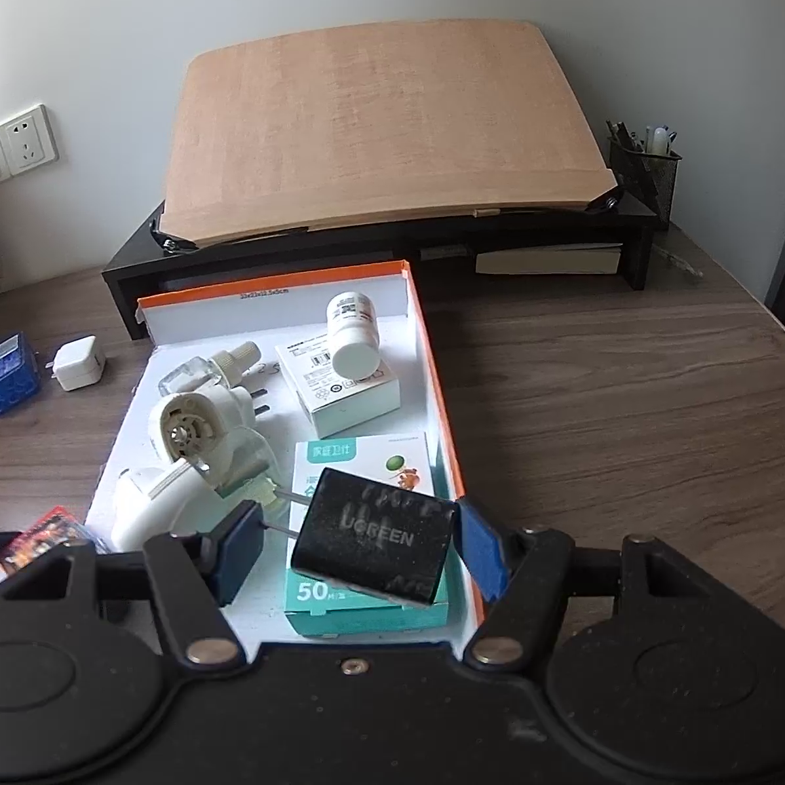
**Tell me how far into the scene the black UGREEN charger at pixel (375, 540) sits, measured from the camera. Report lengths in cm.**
Close to 12.6 centimeters.

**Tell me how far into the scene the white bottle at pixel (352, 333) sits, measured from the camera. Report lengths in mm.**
Close to 284 millimeters.

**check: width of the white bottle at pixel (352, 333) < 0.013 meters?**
no

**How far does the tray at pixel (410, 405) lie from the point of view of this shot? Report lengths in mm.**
It's about 310 millimeters away.

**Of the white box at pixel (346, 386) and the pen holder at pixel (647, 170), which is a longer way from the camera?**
It's the pen holder.

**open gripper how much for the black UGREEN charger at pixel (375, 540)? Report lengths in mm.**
Close to 40 millimeters.

